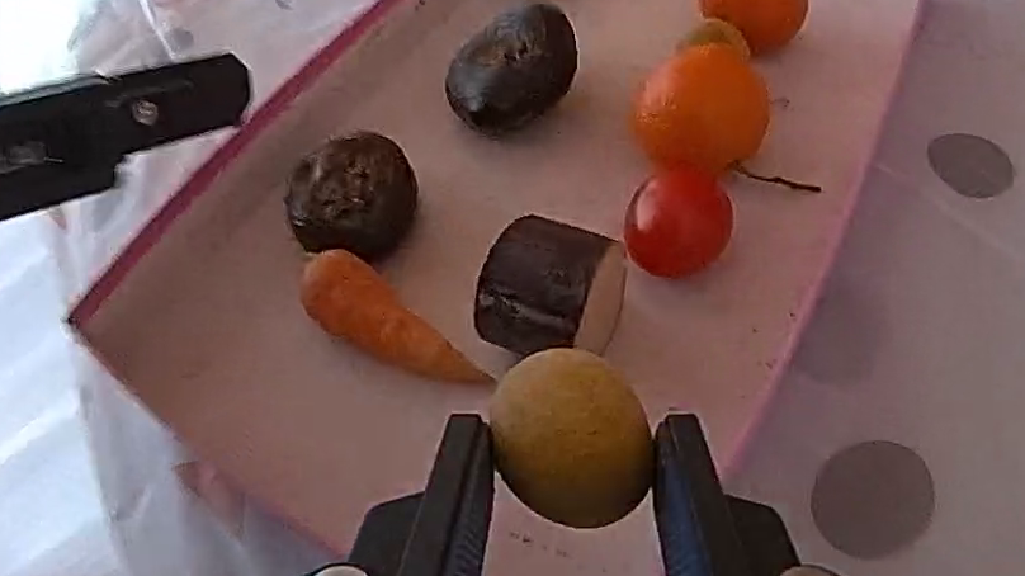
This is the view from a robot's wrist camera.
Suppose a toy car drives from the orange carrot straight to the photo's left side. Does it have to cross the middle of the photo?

No.

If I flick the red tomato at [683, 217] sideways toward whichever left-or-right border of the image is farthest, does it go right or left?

Left.

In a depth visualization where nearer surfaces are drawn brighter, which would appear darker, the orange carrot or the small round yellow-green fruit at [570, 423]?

The orange carrot.

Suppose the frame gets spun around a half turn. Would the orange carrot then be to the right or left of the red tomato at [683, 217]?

Right.

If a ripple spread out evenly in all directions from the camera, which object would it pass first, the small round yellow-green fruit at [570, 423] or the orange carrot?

The small round yellow-green fruit.

